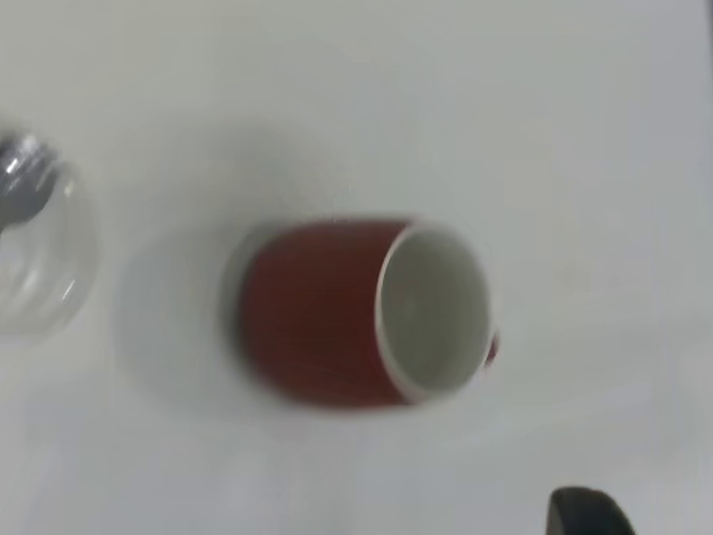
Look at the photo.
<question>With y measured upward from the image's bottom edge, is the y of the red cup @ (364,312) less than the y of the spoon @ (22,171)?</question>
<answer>yes</answer>
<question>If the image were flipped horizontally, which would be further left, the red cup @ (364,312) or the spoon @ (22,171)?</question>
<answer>the red cup</answer>
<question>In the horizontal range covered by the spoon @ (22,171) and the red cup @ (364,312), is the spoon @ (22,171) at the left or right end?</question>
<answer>left</answer>
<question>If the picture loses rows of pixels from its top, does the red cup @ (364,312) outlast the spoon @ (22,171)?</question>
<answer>yes</answer>
